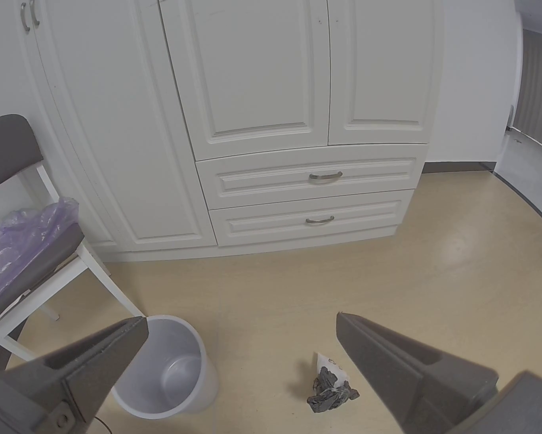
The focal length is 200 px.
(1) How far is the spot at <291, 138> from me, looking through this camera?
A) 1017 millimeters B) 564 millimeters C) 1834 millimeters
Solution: B)
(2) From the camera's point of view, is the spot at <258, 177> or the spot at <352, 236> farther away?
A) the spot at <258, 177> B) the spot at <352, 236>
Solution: B)
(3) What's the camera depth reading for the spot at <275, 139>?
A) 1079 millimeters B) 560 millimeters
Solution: B)
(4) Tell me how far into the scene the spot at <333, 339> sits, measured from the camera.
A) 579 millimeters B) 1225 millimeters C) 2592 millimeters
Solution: A)
